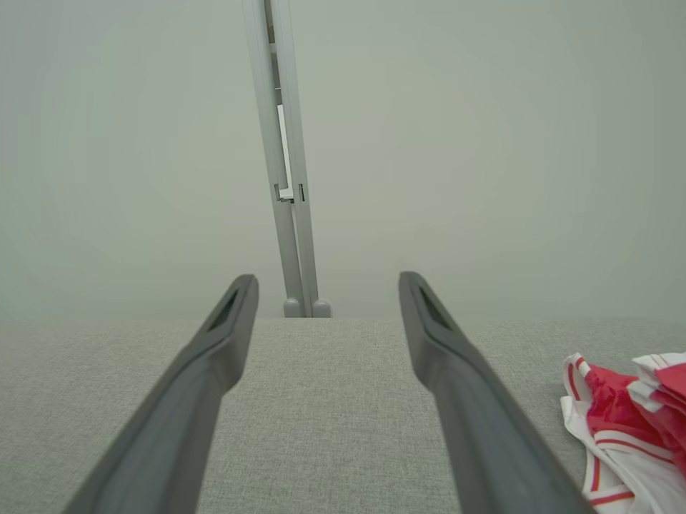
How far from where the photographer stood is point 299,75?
635 mm

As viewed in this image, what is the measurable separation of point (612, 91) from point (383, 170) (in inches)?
15.80

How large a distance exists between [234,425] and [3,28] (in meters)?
0.933

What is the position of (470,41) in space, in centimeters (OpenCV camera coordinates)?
(21.4, -36.3, 60.1)

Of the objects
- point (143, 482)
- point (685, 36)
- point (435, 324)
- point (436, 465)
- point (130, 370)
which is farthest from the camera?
point (685, 36)

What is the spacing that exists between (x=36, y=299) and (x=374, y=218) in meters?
0.919

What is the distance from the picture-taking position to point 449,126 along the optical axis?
0.648 metres

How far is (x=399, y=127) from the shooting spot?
0.654 metres

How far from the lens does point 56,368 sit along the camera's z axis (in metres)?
0.382

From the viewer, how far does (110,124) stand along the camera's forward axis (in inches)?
27.30

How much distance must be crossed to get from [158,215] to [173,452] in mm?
809

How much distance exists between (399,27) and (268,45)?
23.3cm

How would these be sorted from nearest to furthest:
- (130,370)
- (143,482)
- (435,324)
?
(143,482) < (435,324) < (130,370)

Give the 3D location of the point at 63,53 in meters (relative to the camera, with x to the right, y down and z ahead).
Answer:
(-0.565, -0.414, 0.649)

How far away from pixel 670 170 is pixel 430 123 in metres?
0.433

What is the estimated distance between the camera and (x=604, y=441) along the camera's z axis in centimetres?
25.3

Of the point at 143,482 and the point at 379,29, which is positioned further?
the point at 379,29

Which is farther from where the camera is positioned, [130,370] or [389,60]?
[389,60]

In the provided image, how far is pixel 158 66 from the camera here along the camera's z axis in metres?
0.649

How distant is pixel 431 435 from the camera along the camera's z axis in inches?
10.98

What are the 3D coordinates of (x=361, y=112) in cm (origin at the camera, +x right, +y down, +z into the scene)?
(3.3, -26.6, 65.0)

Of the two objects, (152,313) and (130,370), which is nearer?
(130,370)

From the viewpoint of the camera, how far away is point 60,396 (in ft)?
1.098
